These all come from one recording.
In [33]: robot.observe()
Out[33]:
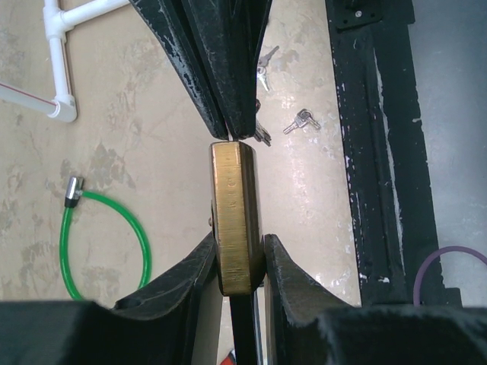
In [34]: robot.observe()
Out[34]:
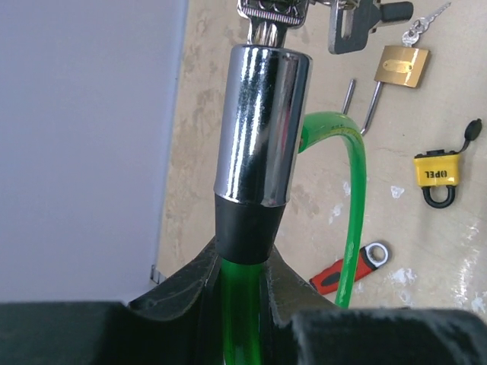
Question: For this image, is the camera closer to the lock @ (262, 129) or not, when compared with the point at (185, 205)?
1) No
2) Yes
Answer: 2) Yes

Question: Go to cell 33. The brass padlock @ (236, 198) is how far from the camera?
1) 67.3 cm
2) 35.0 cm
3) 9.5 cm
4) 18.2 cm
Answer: 3) 9.5 cm

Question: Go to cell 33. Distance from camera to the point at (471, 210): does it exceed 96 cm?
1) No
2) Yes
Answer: 1) No

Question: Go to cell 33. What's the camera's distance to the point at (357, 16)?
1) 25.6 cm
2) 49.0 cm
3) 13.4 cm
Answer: 2) 49.0 cm

